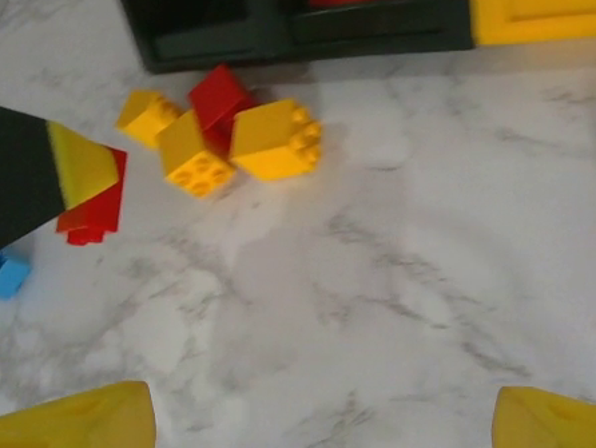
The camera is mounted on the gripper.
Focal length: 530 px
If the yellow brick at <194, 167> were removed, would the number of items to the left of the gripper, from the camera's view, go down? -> Yes.
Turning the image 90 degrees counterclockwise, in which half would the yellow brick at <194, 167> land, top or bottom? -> Bottom.
